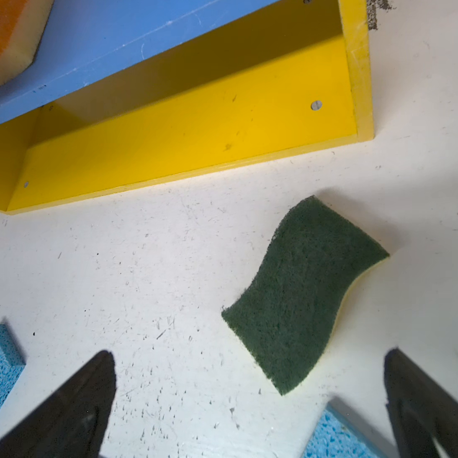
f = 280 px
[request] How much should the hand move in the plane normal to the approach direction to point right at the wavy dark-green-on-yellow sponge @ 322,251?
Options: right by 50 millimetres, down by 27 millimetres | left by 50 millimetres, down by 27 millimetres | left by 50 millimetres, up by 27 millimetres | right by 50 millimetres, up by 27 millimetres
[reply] right by 50 millimetres, down by 27 millimetres
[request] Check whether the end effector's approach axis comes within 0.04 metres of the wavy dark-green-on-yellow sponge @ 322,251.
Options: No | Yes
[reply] No
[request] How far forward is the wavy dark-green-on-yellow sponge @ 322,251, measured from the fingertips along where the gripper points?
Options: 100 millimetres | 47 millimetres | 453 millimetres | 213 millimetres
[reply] 100 millimetres
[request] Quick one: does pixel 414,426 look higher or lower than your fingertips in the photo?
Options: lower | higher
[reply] lower
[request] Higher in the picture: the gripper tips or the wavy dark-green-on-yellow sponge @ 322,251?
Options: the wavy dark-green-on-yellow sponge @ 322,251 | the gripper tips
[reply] the wavy dark-green-on-yellow sponge @ 322,251
